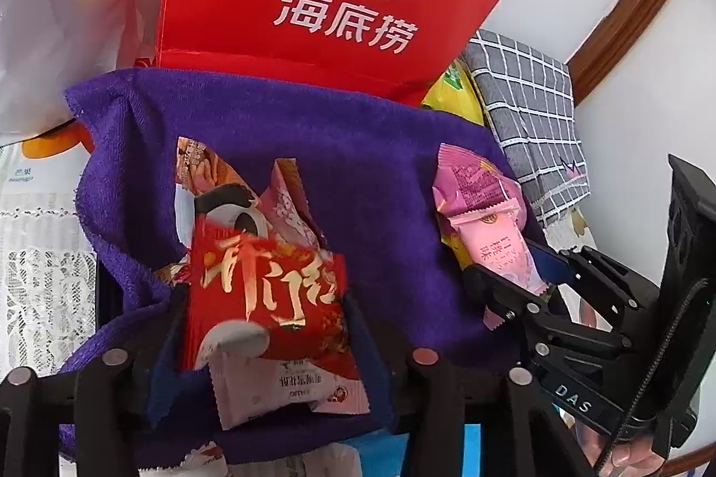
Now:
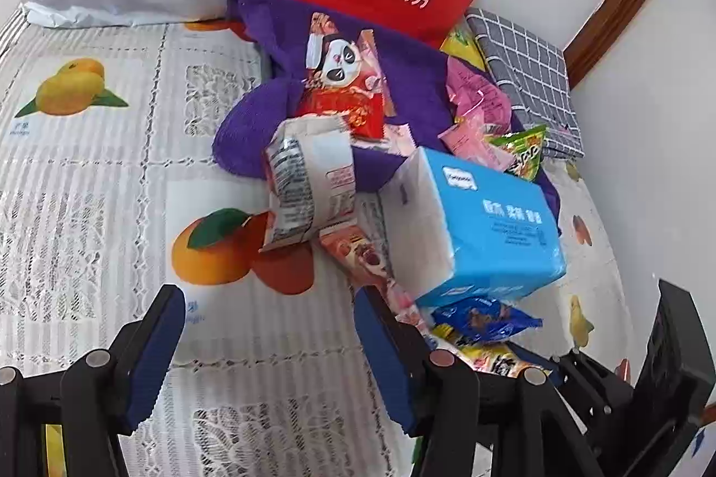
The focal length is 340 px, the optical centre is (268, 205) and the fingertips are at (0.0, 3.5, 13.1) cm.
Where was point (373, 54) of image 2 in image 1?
[296, 208]
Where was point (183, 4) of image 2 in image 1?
[2, 126]
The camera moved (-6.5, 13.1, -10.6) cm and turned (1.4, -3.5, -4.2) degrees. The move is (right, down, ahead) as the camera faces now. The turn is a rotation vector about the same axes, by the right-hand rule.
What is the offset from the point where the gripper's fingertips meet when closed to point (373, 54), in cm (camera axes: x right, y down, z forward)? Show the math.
Match in image 1: (296, 208)
Lens distortion: too large to triangulate
Depth by eye ≈ 25.1 cm
Right of the camera ≈ 8.7 cm
Down from the camera ≈ -12.5 cm
Offset = (right, down, depth) - fingertips = (8.7, -12.5, 25.1) - (0.0, 3.5, 13.1) = (8.7, -16.0, 12.0) cm
If I closed now, would that point be between the fingertips? no
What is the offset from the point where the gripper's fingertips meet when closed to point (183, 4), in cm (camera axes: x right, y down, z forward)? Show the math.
Match in image 1: (2, 126)
Lens distortion: too large to triangulate
Depth by eye ≈ 26.5 cm
Right of the camera ≈ -7.8 cm
Down from the camera ≈ -18.5 cm
Offset = (right, down, depth) - fingertips = (-7.8, -18.5, 26.5) - (0.0, 3.5, 13.1) = (-7.8, -22.0, 13.4) cm
If I closed now, would that point be between the fingertips? no
